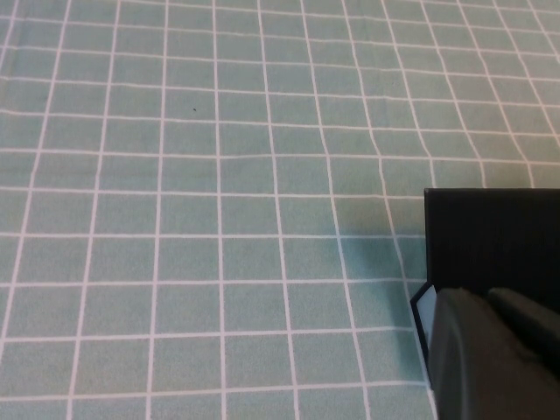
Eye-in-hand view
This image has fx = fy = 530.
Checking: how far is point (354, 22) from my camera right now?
58.4cm.

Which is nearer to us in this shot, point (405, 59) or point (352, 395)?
Point (352, 395).

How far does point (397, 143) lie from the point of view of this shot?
49.4cm.

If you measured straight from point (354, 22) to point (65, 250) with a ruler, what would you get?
39.0cm.

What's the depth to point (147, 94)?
48.9cm.

